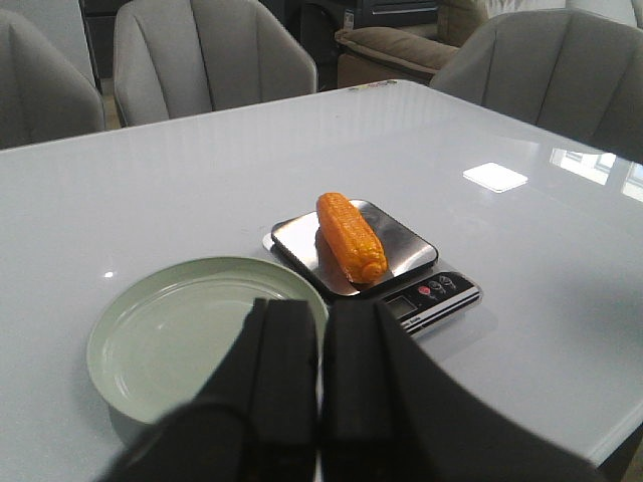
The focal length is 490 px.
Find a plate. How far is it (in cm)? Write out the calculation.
Position in the image: (164, 335)
Edges: (90, 377), (302, 277)
Size in pixels = sqrt((302 - 90)^2 + (377 - 277)^2) = 234 px
Physical size ≈ 19.4 cm
Distance from the camera = focal length * physical size / size in pixels = 490 * 19.4 / 234 = 40.6 cm
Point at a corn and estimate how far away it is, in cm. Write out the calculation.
Position in the image: (356, 246)
Edges: (331, 247), (369, 226)
Size in pixels = sqrt((369 - 331)^2 + (247 - 226)^2) = 43 px
Physical size ≈ 4.2 cm
Distance from the camera = focal length * physical size / size in pixels = 490 * 4.2 / 43 = 47.9 cm
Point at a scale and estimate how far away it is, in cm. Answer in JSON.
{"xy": [423, 290], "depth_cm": 47.4}
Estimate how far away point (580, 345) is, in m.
0.46
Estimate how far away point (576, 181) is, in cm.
74.2
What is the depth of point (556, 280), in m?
0.54
